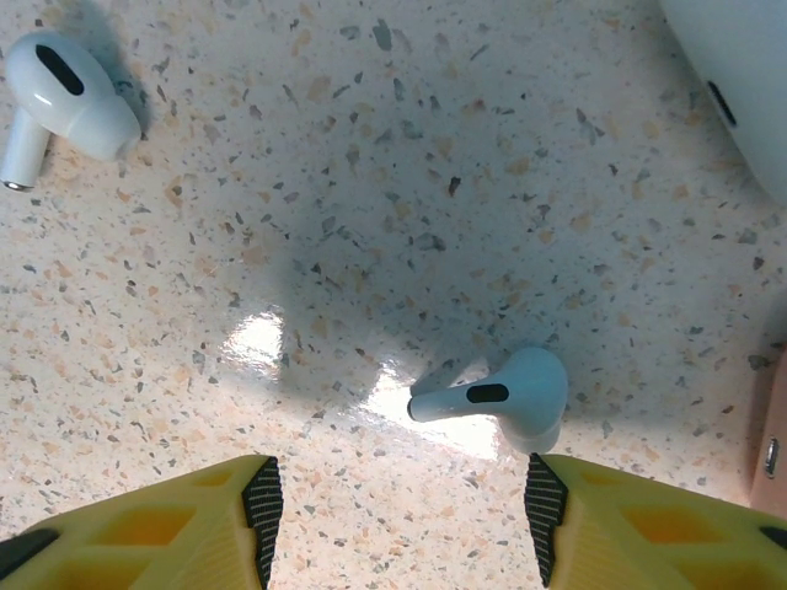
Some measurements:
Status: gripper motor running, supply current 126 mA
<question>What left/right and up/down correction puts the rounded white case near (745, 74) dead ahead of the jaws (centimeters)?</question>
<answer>4.9 cm right and 7.1 cm up.</answer>
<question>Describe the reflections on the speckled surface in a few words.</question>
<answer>Bright, glossy glare spots</answer>
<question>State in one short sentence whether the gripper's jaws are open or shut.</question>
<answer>The gripper's jaws are open.</answer>
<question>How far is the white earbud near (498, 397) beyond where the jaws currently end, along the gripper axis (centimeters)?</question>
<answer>~0.6 cm.</answer>
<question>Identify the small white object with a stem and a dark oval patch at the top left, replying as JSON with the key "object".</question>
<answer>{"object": "wireless earbud"}</answer>
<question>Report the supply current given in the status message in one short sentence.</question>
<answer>The supply current is 126 mA.</answer>
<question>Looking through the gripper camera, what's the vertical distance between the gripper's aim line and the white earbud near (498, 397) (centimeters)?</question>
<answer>1.5 cm up.</answer>
